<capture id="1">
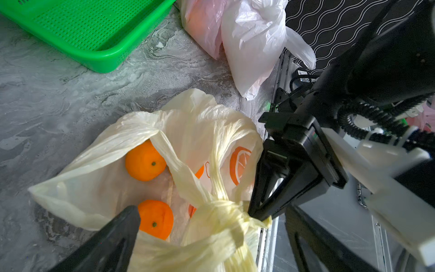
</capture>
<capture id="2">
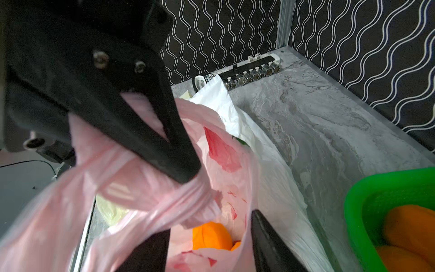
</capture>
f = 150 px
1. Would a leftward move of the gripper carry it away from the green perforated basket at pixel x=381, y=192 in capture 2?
yes
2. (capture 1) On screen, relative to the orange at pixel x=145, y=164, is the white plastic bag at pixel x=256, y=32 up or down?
up
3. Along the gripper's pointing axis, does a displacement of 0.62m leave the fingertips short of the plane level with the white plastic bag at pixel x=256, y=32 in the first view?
no
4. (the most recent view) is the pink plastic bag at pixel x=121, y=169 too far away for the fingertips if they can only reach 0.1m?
no
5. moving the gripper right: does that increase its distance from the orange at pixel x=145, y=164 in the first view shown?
yes
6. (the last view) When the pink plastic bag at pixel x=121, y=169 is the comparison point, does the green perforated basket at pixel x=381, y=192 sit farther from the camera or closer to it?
farther
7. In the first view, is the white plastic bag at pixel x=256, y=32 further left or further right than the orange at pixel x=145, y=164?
right
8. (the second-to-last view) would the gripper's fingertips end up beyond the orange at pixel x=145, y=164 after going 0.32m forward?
yes
